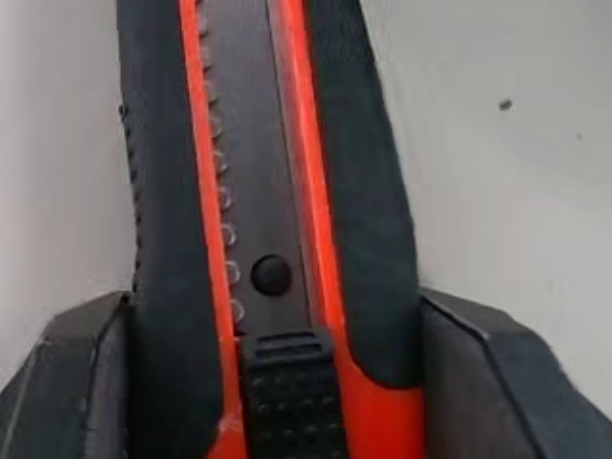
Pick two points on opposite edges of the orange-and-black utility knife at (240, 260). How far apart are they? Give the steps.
Real span ≈ 3.4 cm
Endpoints: (138, 262), (413, 257)
Span in the image = √((413 - 138)² + (262 - 257)²) = 275 px
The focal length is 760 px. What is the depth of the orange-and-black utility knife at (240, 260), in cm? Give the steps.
Depth = focal length · real span / span in the image = 760 · 3.4 / 275 = 9.4 cm
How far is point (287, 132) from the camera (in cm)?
9.4
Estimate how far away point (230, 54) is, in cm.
9.7
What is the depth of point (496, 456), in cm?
7.1
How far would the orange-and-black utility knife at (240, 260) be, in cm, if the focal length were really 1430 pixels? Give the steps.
Depth = focal length · real span / span in the image = 1430 · 3.4 / 275 = 17.7 cm
